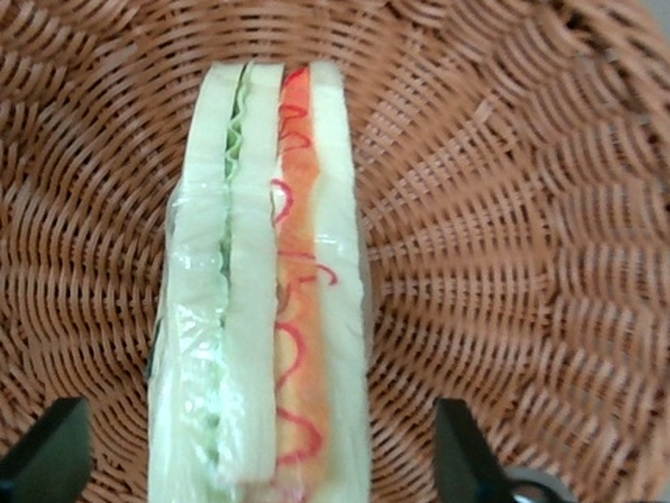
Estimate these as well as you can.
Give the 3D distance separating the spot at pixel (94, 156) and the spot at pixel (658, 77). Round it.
19 cm
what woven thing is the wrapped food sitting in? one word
basket
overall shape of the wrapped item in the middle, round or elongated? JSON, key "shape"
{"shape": "elongated"}
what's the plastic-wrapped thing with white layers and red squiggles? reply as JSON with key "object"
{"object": "sandwich"}
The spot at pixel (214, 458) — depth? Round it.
13 cm
